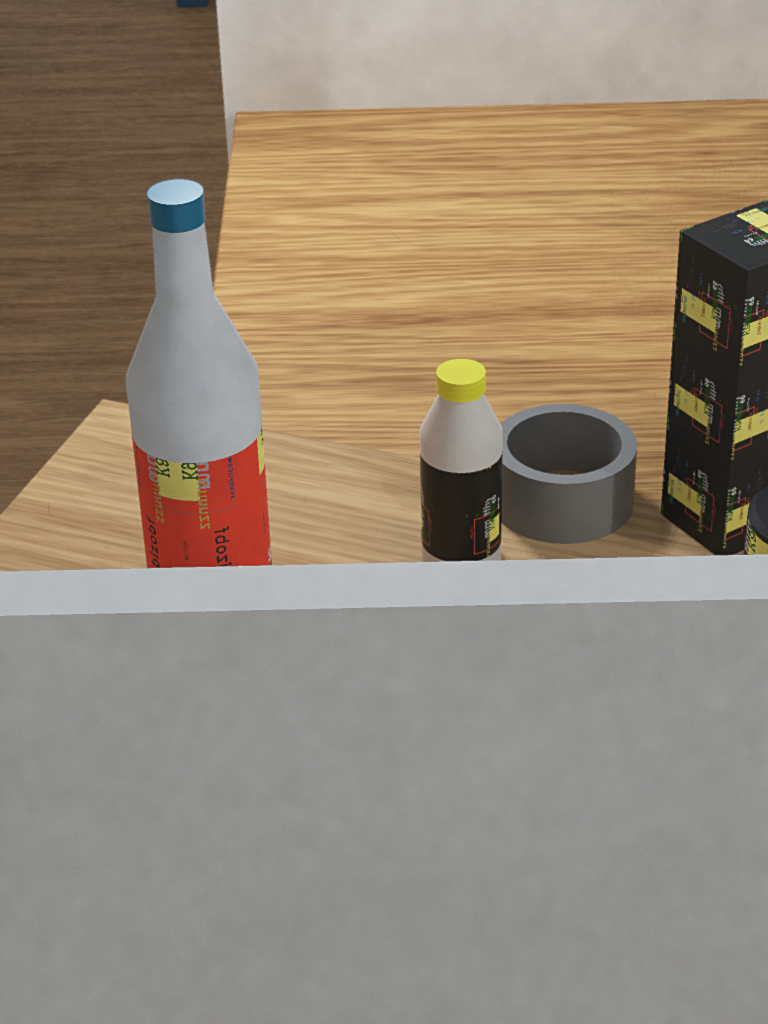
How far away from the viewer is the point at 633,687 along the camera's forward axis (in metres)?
0.56

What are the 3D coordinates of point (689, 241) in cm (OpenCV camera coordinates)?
(18.5, -16.4, 122.5)

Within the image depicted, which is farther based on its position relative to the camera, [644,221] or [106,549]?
[644,221]

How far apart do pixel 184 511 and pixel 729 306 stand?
1.141 feet

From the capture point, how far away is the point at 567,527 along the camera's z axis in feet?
4.33

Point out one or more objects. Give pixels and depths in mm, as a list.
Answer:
- bottle [195, 406]: 1127 mm

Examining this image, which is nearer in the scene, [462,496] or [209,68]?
[462,496]

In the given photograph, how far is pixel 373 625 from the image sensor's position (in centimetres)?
55.2

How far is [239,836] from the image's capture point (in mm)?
598

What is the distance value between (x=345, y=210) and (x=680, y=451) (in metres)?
0.52

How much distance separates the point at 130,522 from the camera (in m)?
1.36

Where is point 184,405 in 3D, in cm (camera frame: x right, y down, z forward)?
(-11.1, -5.9, 112.7)

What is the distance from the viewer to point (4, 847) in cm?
60.0

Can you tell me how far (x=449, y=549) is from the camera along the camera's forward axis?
128.5 cm

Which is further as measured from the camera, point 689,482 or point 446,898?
point 689,482

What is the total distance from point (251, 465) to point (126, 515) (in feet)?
0.73

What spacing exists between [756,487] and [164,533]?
383 mm

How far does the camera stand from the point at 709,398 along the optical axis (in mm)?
1262
